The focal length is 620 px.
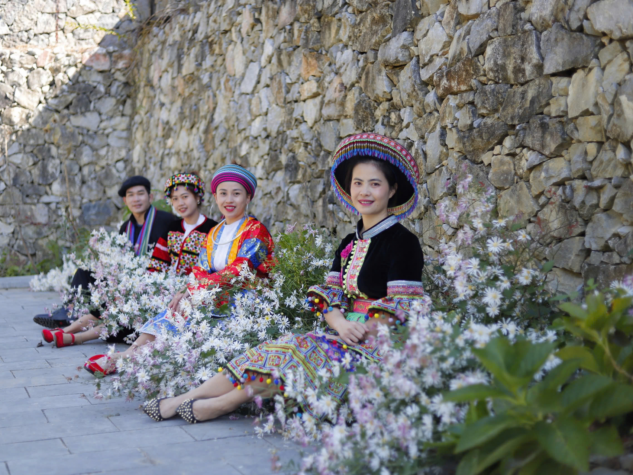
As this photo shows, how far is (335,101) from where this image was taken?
471cm

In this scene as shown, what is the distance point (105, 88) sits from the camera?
31.5 feet

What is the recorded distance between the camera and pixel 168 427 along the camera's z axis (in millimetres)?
2659

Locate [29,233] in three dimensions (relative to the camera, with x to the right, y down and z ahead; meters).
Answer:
(-4.31, -0.06, 9.29)

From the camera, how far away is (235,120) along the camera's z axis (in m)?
6.51

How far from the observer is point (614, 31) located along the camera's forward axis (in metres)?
2.43

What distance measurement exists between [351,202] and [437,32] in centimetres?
133

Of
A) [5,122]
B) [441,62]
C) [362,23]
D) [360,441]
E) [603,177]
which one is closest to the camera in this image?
[360,441]

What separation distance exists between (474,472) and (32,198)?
9100mm

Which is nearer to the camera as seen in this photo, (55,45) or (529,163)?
(529,163)

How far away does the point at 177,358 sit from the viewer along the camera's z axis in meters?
2.96

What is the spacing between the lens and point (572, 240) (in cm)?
271

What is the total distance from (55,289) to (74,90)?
363 centimetres

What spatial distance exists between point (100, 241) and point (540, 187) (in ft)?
11.4

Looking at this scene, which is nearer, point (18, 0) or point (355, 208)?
point (355, 208)

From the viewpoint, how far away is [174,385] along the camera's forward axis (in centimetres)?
300

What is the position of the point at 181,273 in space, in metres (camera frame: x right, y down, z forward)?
(-0.98, 0.26, 4.51)

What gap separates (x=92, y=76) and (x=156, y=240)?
569 centimetres

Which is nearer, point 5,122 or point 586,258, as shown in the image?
point 586,258

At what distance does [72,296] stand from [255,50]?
2.94 metres

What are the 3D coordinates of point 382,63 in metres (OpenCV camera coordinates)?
(0.43, -1.14, 4.11)

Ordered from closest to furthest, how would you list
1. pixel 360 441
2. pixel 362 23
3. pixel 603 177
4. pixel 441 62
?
pixel 360 441 → pixel 603 177 → pixel 441 62 → pixel 362 23

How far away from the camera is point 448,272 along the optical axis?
8.09 ft
